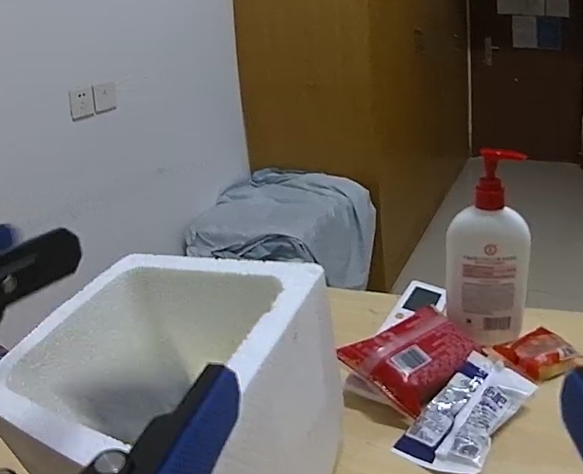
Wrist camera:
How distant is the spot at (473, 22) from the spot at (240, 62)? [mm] about 2649 mm
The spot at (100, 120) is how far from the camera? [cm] about 123.9 cm
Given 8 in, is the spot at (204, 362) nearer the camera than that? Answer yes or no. no
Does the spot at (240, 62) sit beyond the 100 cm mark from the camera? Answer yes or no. yes
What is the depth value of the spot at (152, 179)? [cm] about 145.8 cm
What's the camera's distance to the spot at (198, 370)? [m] about 0.346 m
